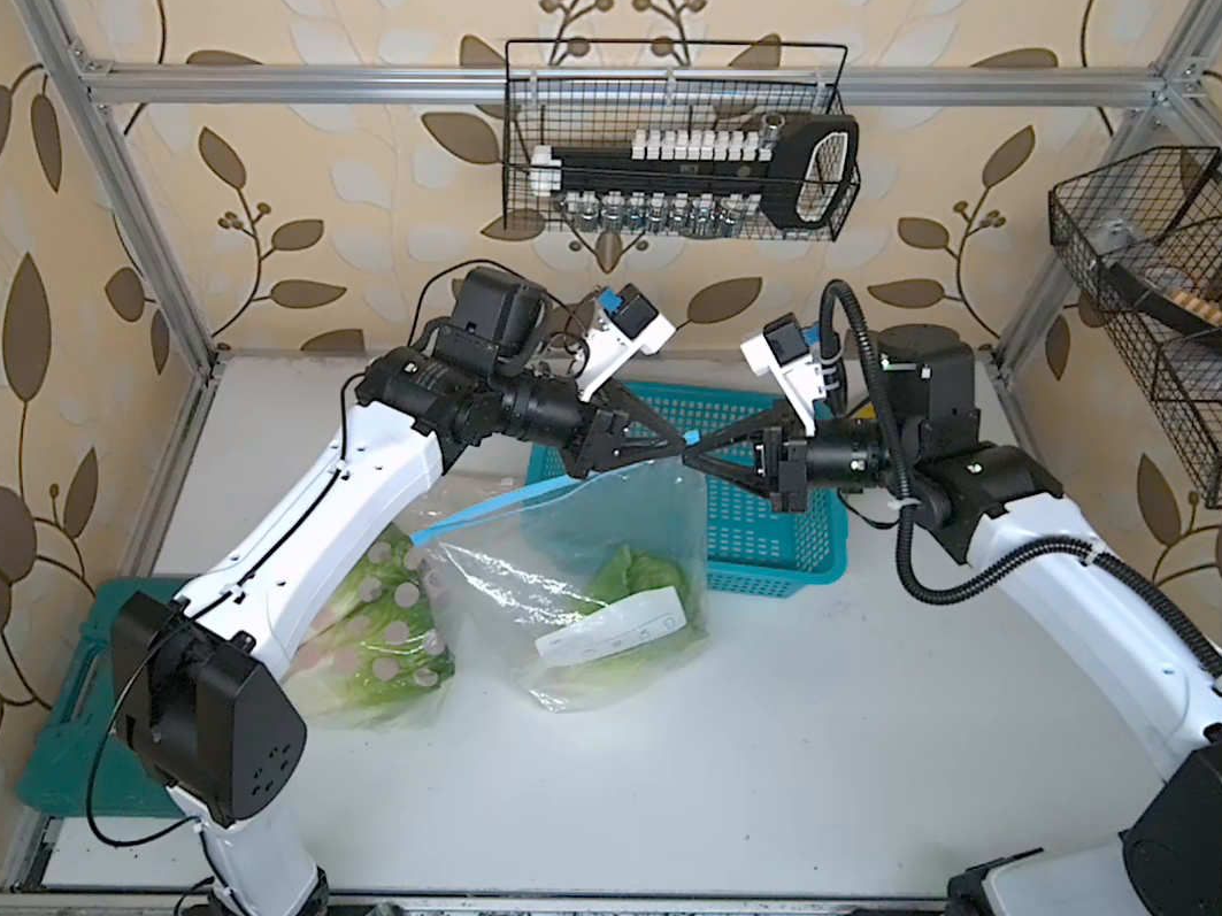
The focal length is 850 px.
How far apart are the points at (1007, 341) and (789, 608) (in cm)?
57.6
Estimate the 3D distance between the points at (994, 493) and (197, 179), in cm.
95.1
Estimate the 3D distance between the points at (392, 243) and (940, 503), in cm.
78.4
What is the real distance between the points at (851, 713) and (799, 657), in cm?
7.9
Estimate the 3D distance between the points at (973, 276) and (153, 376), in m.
1.13
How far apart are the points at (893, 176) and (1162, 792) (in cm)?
78.7
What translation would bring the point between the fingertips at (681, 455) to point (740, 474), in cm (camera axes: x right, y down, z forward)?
4.9, 1.5, -0.7
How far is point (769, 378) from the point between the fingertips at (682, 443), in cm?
9.4
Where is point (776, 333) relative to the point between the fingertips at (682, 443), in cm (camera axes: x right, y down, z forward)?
6.3, -8.4, -6.0
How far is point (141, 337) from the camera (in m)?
1.15
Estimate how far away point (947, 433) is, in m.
0.62
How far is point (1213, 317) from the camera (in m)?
0.77
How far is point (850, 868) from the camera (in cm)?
80.2
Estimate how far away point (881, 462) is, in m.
0.65
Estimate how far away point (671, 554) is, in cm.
83.9
